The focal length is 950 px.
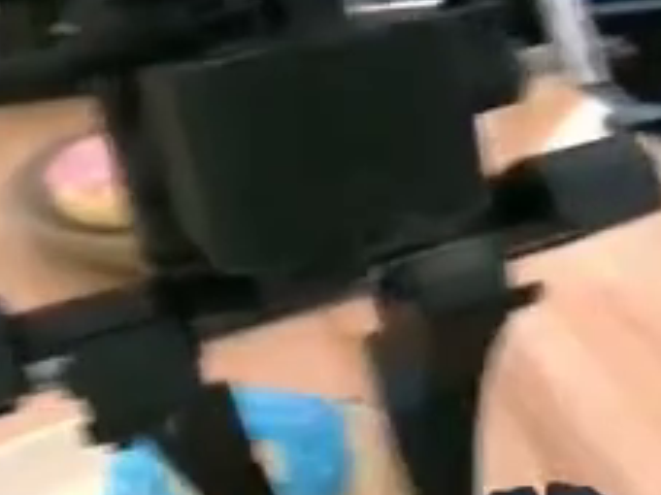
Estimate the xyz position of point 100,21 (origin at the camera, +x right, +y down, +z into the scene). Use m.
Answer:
(-0.045, -0.044, 0.199)

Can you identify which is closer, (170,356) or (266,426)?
(170,356)

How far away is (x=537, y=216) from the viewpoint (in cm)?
21.3

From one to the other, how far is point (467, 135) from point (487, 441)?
0.625 ft

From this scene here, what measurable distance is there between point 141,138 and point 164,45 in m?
0.019

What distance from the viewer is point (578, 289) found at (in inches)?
15.99

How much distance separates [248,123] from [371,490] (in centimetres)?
13.7

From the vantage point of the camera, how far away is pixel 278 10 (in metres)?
0.208

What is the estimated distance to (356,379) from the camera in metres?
0.360

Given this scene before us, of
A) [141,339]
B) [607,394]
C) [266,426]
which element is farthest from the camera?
[607,394]

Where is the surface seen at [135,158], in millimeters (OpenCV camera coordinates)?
(-38, -17, 197)

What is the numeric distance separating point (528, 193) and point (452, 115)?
68 millimetres

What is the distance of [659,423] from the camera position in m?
0.319

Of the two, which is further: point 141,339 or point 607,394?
point 607,394

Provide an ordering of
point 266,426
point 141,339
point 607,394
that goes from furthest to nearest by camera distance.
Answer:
point 607,394 → point 266,426 → point 141,339

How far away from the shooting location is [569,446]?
0.312 m

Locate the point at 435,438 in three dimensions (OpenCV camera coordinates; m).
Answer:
(0.024, 0.044, 0.213)

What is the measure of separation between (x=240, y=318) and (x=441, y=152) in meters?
0.077

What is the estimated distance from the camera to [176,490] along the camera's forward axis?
0.831ft

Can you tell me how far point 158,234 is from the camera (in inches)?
7.68

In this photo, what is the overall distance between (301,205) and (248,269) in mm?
13

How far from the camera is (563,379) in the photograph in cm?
34.7

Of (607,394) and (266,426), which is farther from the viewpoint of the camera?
(607,394)
